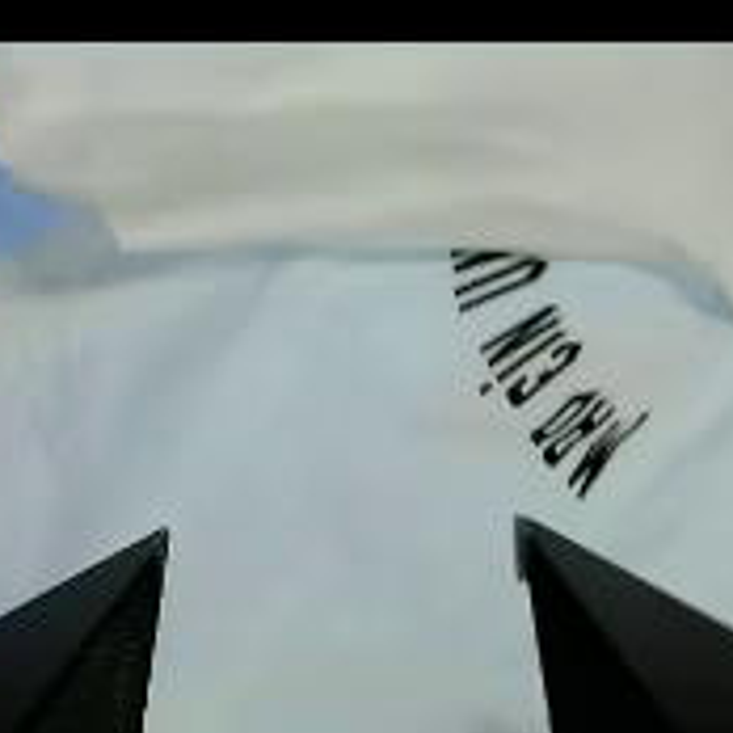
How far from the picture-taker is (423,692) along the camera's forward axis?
326 millimetres

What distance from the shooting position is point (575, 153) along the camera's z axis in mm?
314

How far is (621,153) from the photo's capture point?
32.1 centimetres

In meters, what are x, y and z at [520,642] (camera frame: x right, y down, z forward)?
(0.052, 0.093, 0.338)

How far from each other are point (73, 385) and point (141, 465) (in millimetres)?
29

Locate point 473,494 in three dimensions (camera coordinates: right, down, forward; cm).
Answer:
(3.4, 4.1, 32.1)

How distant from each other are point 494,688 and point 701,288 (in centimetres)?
15.0

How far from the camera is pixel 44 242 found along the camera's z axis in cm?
25.8

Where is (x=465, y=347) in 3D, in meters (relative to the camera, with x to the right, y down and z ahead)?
(0.030, -0.006, 0.311)

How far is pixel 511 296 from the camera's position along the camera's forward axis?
1.032ft

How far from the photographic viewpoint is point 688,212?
1.097ft

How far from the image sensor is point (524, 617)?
0.338 meters

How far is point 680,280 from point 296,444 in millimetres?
140

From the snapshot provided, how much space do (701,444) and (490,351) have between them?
0.092 metres

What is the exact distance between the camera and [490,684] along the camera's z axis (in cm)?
33.7

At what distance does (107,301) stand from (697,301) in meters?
0.193

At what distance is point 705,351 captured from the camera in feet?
1.137

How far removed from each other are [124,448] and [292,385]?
0.051 m
